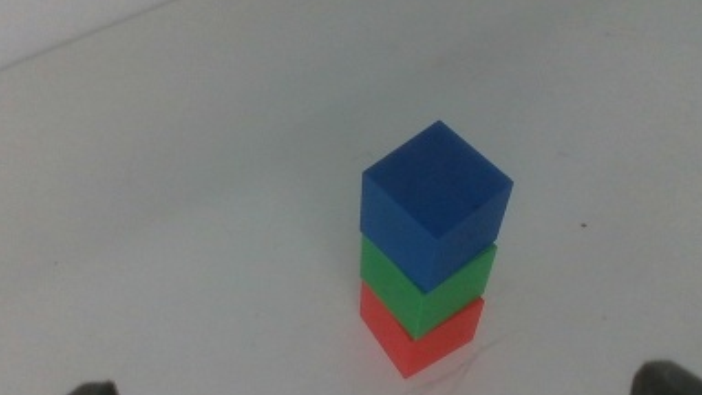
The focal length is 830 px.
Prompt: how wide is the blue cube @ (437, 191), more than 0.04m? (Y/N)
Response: Y

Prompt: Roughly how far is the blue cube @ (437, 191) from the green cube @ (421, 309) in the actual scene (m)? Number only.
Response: 0.074

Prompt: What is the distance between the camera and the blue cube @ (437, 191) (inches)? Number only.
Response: 14.5

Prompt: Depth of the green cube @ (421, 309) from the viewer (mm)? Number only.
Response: 415

